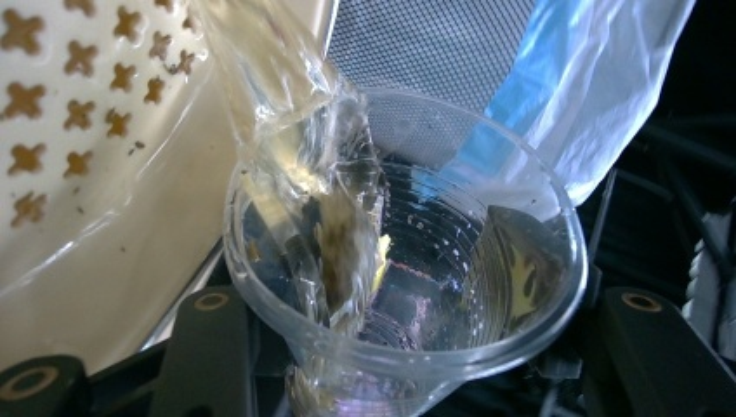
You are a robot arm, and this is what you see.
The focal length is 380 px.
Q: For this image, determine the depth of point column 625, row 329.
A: 6.3 centimeters
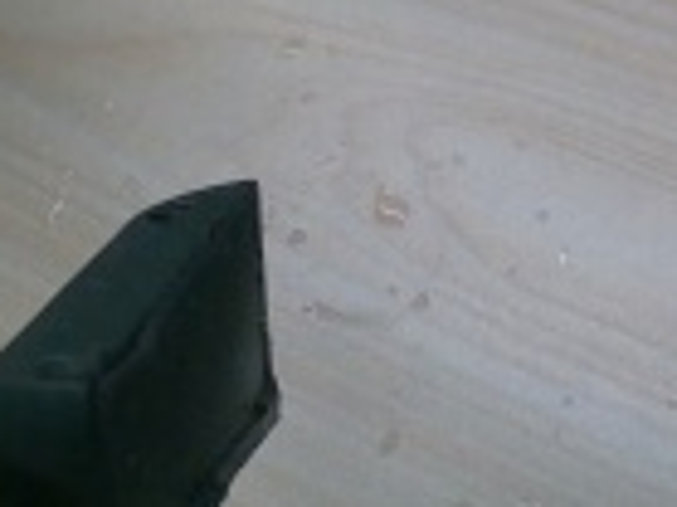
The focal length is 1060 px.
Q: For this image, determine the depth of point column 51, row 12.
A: 21.5 centimeters
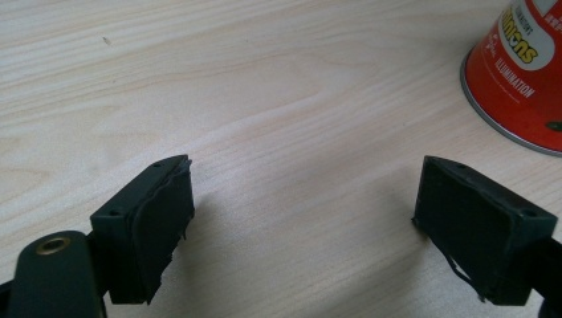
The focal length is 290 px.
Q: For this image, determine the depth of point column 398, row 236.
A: 9.8 centimeters
